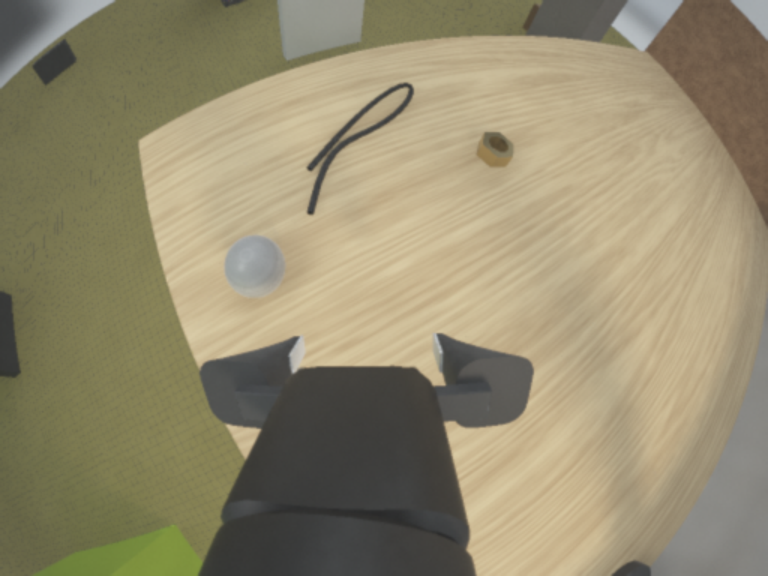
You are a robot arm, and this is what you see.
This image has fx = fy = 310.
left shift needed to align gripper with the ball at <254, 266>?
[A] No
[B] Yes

[B]

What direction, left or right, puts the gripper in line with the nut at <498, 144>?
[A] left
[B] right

[B]

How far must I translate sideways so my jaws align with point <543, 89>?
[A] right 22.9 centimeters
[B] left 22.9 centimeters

[A]

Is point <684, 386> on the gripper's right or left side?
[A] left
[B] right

[B]

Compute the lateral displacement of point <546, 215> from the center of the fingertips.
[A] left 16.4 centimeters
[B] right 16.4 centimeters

[B]

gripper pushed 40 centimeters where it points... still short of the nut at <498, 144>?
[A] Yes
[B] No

[B]

